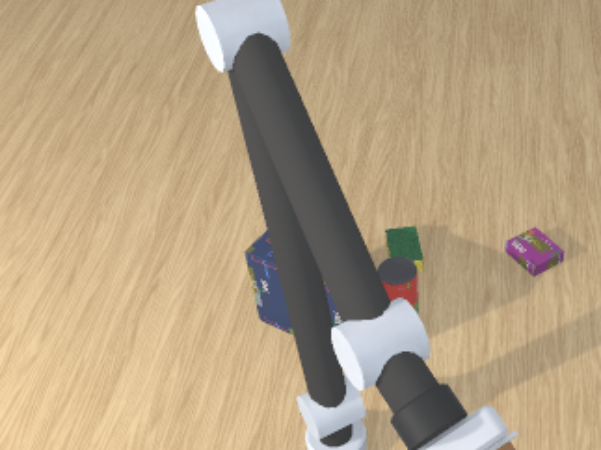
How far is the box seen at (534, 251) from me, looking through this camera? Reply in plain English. Its depth is about 1.60 m.
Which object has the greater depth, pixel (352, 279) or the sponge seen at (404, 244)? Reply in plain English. Looks like the sponge seen at (404, 244).
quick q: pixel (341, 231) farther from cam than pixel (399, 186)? Nope
